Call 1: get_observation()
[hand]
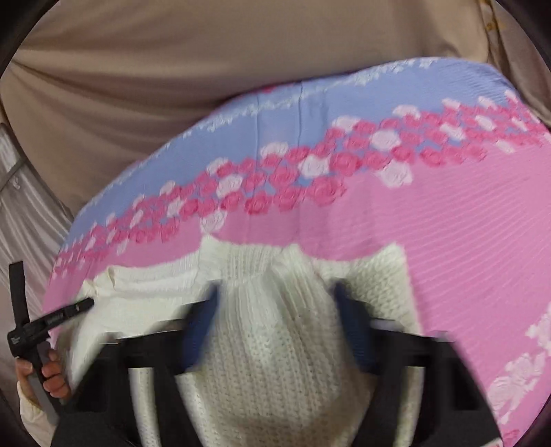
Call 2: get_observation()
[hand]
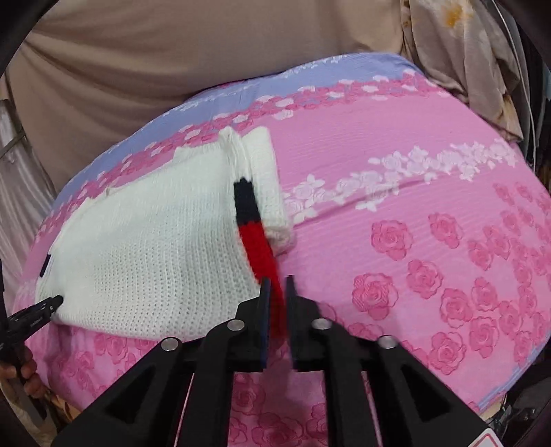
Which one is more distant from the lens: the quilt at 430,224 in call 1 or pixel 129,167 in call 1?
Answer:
Looks like pixel 129,167 in call 1.
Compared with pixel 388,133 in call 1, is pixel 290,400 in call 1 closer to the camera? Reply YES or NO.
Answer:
YES
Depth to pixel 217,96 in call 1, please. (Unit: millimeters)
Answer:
About 424 mm from the camera.
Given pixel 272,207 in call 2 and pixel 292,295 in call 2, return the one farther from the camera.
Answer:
Pixel 272,207 in call 2 is the farther one.
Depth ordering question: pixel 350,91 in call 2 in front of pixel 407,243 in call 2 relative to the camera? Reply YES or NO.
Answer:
NO
